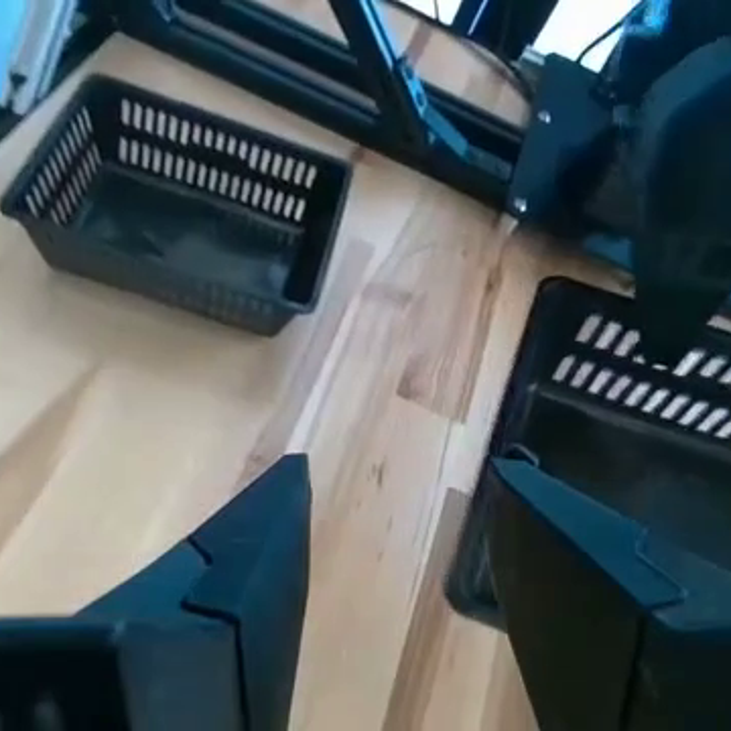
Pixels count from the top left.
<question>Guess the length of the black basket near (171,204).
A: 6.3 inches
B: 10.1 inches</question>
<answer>A</answer>
